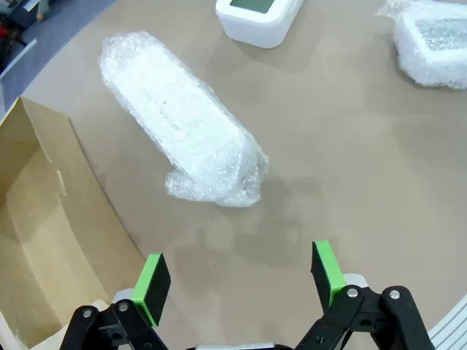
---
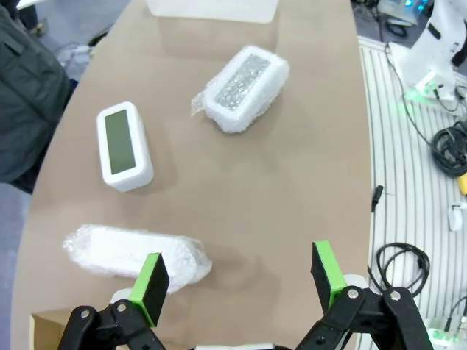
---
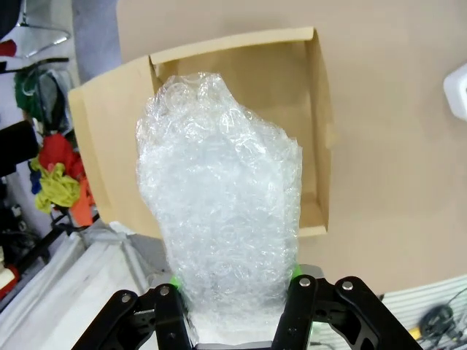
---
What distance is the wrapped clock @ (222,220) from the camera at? Close to 9.4 cm.
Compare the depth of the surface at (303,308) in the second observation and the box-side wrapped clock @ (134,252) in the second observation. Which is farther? The surface at (303,308) in the second observation is more distant.
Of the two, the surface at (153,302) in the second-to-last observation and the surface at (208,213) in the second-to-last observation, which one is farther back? That would be the surface at (208,213) in the second-to-last observation.
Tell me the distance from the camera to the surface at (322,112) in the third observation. About 29.3 cm.
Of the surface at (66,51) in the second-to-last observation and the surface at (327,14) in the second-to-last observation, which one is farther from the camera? The surface at (66,51) in the second-to-last observation, I'd say.
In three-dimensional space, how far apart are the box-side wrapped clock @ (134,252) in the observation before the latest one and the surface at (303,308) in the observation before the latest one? I get 24.8 cm.
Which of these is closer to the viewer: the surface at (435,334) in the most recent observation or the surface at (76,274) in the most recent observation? The surface at (435,334) in the most recent observation, by the look of it.
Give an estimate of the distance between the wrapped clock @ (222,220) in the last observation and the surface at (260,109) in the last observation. 28.6 cm or so.
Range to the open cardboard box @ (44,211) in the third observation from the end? About 28.4 cm from the camera.
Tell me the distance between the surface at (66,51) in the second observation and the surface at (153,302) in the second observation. Somewhere around 221.6 cm.
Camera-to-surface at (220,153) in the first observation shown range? 17.4 cm or so.
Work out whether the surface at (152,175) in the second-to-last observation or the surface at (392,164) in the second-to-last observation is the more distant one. The surface at (392,164) in the second-to-last observation is the farther one.
